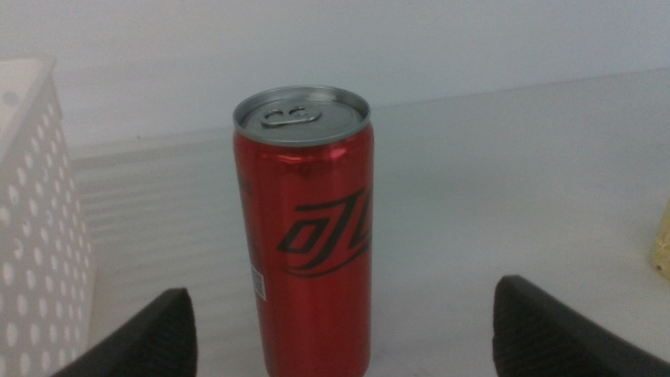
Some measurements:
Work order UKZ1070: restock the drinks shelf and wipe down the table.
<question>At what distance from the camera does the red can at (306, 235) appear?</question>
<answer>Roughly 18.9 centimeters from the viewpoint.</answer>
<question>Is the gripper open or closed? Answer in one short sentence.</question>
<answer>The gripper is open.</answer>
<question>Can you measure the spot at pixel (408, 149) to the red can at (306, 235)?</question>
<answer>roughly 33.0 centimeters</answer>
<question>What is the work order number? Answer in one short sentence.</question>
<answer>The work order number is UKZ1070.</answer>
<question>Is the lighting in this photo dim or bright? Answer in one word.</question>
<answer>Dim</answer>
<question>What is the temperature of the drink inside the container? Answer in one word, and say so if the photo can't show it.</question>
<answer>Unknown</answer>
